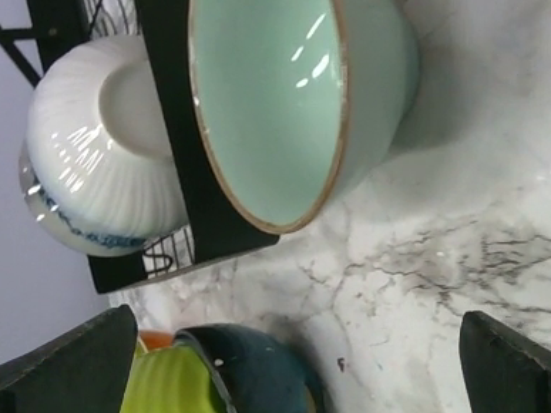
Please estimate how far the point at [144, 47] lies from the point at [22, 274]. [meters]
0.684 m
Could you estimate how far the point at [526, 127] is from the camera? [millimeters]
184 mm
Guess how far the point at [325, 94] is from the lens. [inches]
10.0 in
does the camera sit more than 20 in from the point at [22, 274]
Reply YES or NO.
YES
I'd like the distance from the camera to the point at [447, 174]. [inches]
8.7 in
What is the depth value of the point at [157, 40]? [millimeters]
290 mm
